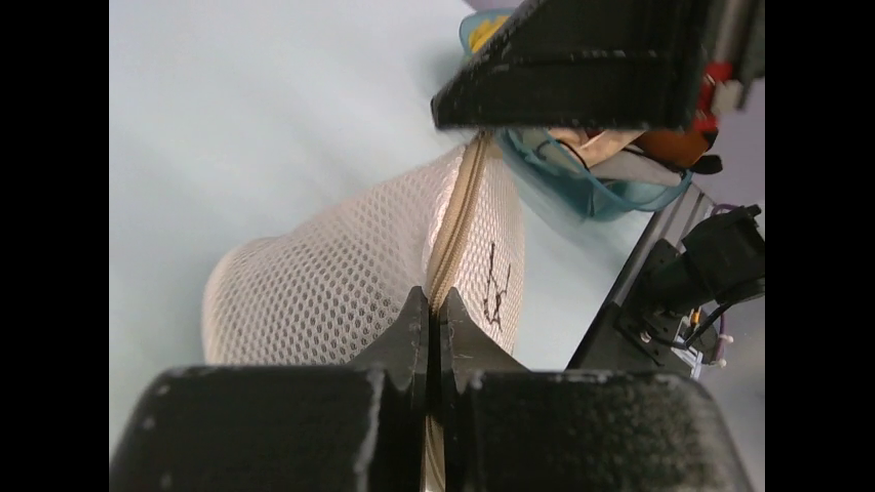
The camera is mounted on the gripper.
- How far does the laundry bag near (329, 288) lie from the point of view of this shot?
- ~17.5 cm.
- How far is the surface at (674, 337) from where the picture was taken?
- ~46.1 cm.
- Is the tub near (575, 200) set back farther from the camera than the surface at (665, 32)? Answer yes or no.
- Yes.
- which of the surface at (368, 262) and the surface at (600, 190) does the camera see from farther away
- The surface at (600, 190).
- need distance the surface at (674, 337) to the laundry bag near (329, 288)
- ~44.1 cm.
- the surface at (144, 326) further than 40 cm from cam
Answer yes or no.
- No.
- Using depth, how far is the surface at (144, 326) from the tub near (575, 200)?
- ~47.1 cm.
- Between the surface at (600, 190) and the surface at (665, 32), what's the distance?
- ~35.8 cm.
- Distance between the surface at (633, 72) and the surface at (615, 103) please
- ~1.1 cm.
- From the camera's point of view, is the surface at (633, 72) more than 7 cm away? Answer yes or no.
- Yes.
